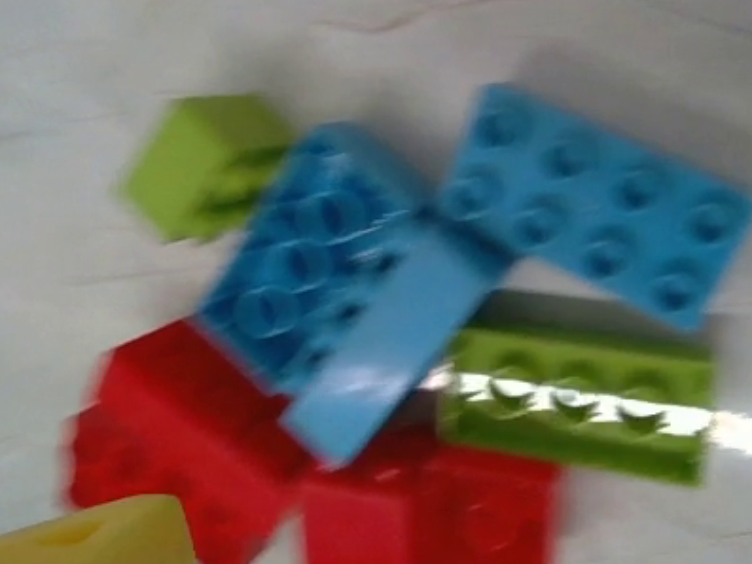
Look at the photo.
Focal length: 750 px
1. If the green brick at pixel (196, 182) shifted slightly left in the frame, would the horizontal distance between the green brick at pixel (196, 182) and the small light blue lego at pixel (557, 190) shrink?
no
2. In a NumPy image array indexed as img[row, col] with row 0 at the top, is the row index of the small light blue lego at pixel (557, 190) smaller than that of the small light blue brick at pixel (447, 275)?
yes
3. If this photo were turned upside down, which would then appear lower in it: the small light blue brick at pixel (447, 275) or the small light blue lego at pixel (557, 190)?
the small light blue lego
